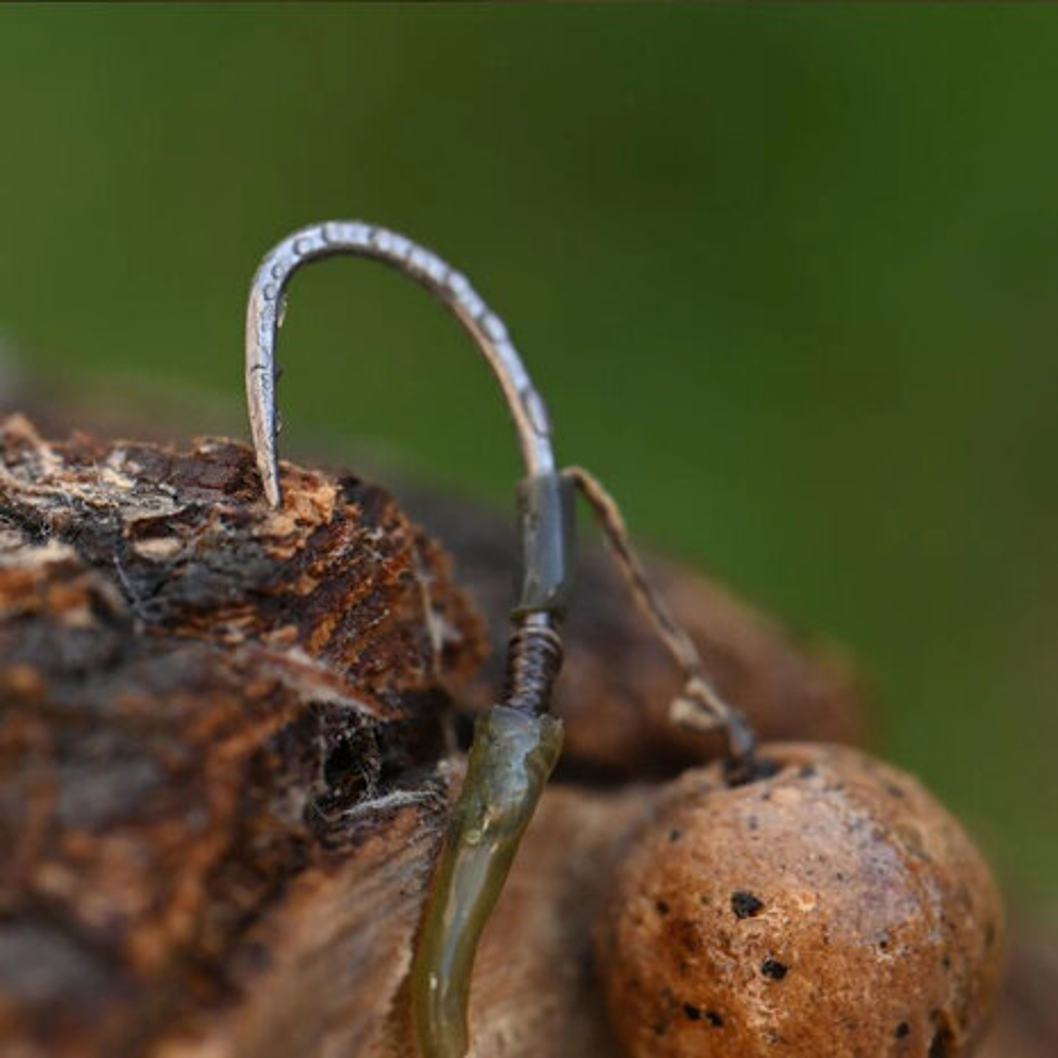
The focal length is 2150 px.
> What width must the gripper clear to close on the curved hook shank (millimeters)? Roughly is fine.
12mm
> What depth would a depth sensor at the camera report for the curved hook shank?
Options: 55mm | 85mm
85mm
